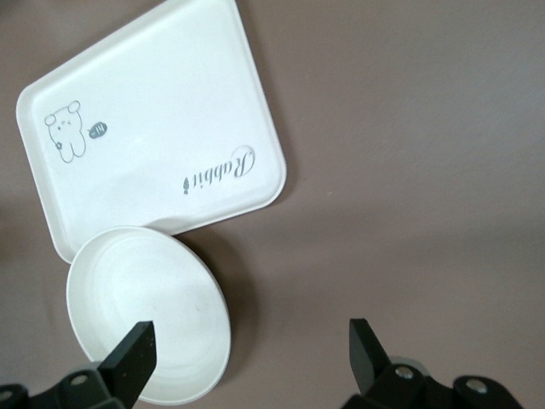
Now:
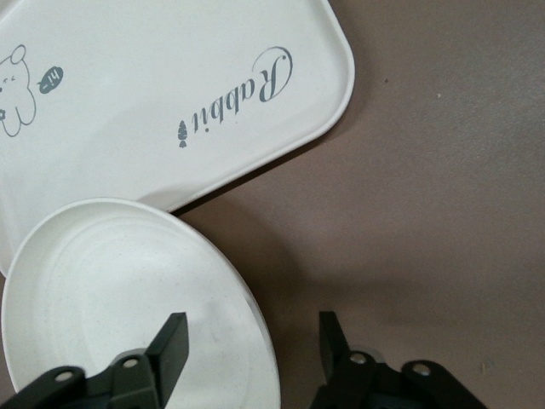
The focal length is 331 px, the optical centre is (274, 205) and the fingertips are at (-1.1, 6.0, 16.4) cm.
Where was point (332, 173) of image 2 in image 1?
[273, 226]
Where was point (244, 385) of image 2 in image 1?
[212, 335]
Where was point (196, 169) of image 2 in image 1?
[193, 209]
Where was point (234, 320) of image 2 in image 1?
[210, 300]
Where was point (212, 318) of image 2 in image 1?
[197, 297]
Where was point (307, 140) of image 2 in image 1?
[260, 206]
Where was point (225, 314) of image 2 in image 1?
[205, 296]
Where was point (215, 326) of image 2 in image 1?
[198, 302]
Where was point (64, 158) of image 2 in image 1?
[105, 184]
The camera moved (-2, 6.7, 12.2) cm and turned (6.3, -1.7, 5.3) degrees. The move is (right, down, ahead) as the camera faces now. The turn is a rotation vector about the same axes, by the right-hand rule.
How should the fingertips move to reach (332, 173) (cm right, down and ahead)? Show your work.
Match in image 1: (273, 226)
Lens distortion: small
With the camera's turn undone = (273, 226) rotated by (-6.3, 1.7, -5.3) degrees = (287, 262)
Parallax in y = 262 - 173 = 89 px
Pixels from centre = 262 - 205 = 57 px
Depth = (focal length × move down - pixels from centre × move ahead) / parallax = (331 × 6.7 - 57 × 12.2) / 89 = (2217.7 - 695.4) / 89 = 1522.3 / 89 = 17.1 cm
Right of the camera = (x - centre x) × depth / focal length = (332 - 274) × 17.1 / 331 = 3.0 cm
Down from the camera = (y - centre y) × depth / focal length = (173 - 205) × 17.1 / 331 = -1.7 cm
From the fingertips = (right, down, depth) - fingertips = (3.0, -1.7, 17.1) - (-1.1, 6.0, 16.4) = (4.1, -7.7, 0.7) cm
Between the fingers? no
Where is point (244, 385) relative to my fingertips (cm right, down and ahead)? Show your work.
Match in image 1: (212, 335)
Lens distortion: small
With the camera's turn undone = (212, 335) rotated by (-6.3, 1.7, -5.3) degrees = (234, 383)
Parallax in x = 234 - 244 = -10 px
Pixels from centre = 234 - 274 = -40 px
Depth = (focal length × move right - pixels from centre × move ahead) / parallax = (331 × (-2) - (-40) × 12.2) / (-10) = (-662 - (-488)) / (-10) = -174 / (-10) = 17.4 cm
Right of the camera = (x - centre x) × depth / focal length = (244 - 274) × 17.4 / 331 = -1.6 cm
Down from the camera = (y - centre y) × depth / focal length = (385 - 205) × 17.4 / 331 = 9.5 cm
From the fingertips = (right, down, depth) - fingertips = (-1.6, 9.5, 17.4) - (-1.1, 6.0, 16.4) = (-0.5, 3.5, 1.0) cm
Between the fingers? no
